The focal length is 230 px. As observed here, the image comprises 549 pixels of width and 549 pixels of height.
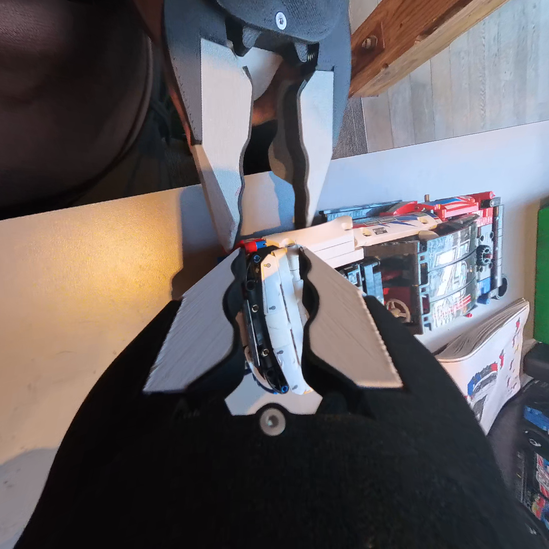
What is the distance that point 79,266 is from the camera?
6.28 inches

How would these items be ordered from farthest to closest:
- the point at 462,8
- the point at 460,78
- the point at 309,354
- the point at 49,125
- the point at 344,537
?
1. the point at 460,78
2. the point at 462,8
3. the point at 49,125
4. the point at 309,354
5. the point at 344,537

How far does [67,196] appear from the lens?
0.205m

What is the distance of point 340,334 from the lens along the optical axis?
0.257ft

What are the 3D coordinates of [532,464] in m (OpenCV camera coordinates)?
(0.401, 0.296, 0.359)

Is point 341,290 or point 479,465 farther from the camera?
point 341,290

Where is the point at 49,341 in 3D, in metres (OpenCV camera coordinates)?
(-0.154, 0.046, 0.158)

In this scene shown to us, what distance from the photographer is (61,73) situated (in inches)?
5.87

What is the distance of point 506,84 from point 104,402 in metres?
2.352

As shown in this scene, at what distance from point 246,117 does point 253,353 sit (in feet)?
0.460

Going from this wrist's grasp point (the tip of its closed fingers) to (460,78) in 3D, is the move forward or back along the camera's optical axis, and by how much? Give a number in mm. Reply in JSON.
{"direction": "forward", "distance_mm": 1106}

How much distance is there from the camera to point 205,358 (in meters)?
0.070

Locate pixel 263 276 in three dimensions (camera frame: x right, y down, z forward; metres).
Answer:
(-0.007, 0.001, 0.147)

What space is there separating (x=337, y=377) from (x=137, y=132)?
282 mm

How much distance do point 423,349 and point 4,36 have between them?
244 millimetres

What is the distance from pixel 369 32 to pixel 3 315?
3.983 feet

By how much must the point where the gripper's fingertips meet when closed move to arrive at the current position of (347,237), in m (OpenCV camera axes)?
(0.053, -0.012, 0.011)

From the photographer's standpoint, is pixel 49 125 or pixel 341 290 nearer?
pixel 341 290

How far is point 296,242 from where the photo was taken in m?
0.154

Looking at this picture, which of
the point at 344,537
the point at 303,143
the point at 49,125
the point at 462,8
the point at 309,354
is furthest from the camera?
the point at 462,8

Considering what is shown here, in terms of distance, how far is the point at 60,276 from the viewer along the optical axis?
0.156m

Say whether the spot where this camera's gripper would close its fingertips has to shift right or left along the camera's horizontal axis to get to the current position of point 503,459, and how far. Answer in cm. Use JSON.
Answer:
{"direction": "right", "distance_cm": 37.0}

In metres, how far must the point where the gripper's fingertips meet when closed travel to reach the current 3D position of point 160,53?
0.263

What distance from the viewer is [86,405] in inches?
2.28

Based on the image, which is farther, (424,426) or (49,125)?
(49,125)

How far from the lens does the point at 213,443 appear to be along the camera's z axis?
0.158ft

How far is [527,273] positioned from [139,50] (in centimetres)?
65.1
